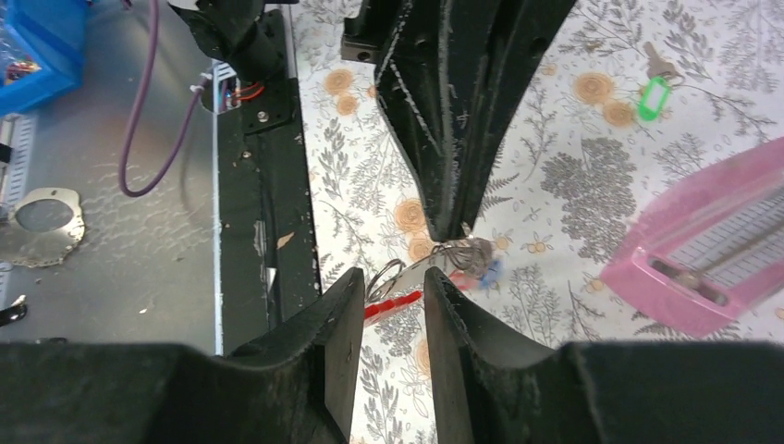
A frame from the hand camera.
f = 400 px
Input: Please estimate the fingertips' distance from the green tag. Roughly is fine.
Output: About 41 cm from the green tag.
